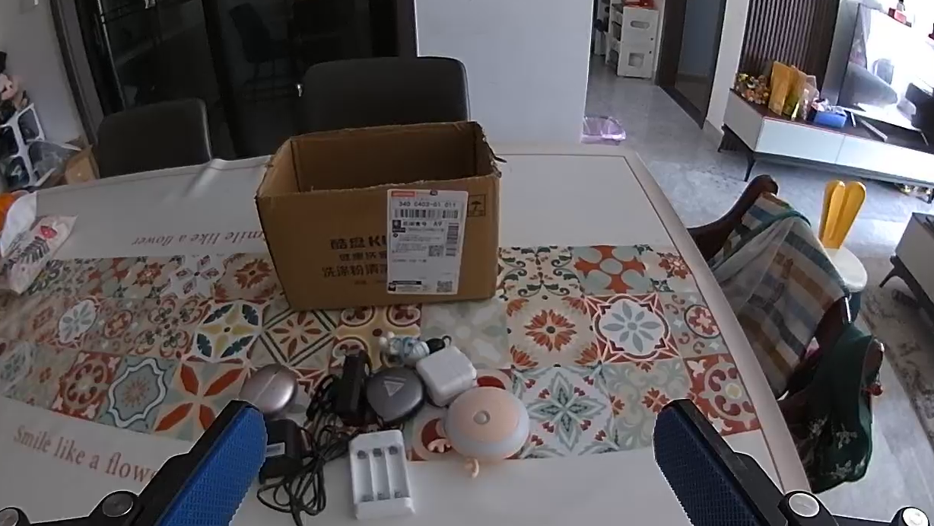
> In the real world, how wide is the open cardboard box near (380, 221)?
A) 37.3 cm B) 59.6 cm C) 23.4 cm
C
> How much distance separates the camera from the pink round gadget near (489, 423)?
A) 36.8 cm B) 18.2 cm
A
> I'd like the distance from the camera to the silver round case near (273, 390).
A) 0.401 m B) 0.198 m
A
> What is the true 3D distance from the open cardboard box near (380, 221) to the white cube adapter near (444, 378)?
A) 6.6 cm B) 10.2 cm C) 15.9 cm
C
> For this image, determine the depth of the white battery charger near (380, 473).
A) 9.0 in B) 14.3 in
B
